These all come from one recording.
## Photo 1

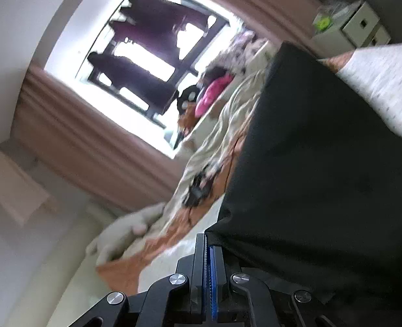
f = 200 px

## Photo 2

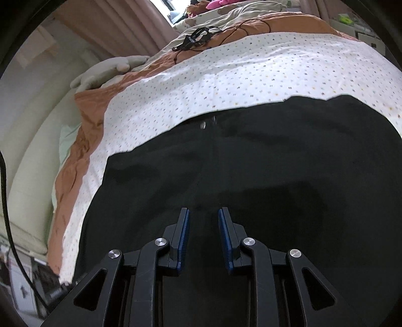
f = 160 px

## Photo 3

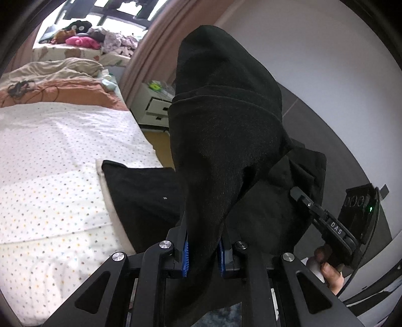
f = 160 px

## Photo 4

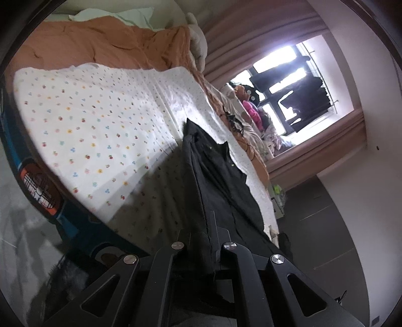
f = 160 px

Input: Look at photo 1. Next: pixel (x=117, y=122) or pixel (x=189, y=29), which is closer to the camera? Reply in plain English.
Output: Pixel (x=117, y=122) is the nearer one.
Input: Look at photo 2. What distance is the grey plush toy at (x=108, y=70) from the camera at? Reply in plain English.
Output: I'd estimate 0.71 metres.
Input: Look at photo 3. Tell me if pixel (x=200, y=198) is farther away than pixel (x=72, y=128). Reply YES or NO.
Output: NO
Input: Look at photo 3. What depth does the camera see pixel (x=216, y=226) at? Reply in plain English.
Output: Roughly 0.09 metres from the viewpoint.
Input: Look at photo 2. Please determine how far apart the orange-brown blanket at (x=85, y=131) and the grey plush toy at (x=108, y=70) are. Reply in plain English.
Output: ~0.43 metres
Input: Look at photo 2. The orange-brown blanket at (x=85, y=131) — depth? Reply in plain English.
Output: The camera is 0.71 metres from the orange-brown blanket at (x=85, y=131).
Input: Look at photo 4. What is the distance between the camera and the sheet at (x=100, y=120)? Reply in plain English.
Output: I'd say 0.22 metres.
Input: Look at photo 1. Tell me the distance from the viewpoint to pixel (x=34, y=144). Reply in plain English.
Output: 1.51 metres from the camera.
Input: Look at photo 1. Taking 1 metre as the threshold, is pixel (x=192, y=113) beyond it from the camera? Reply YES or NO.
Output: YES
